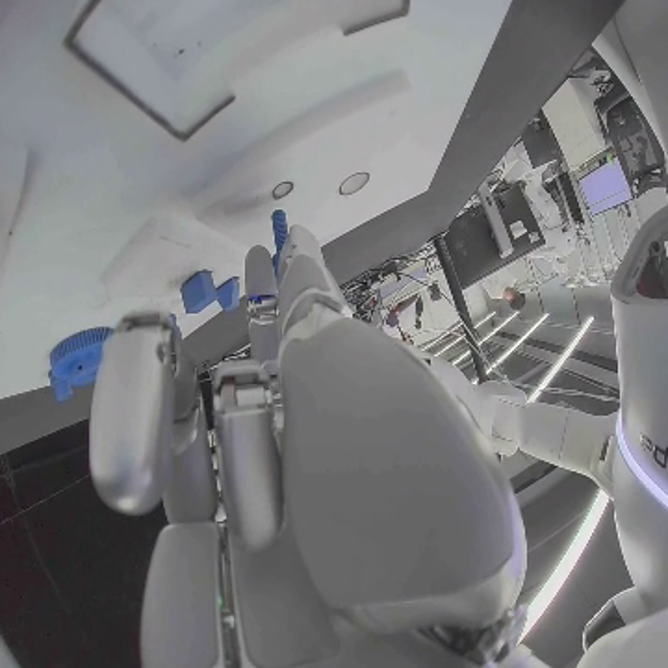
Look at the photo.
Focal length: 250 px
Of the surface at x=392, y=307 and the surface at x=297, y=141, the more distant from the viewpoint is the surface at x=392, y=307.
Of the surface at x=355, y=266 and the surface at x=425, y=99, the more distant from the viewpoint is the surface at x=355, y=266.
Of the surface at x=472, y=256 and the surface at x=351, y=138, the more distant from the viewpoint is the surface at x=472, y=256.
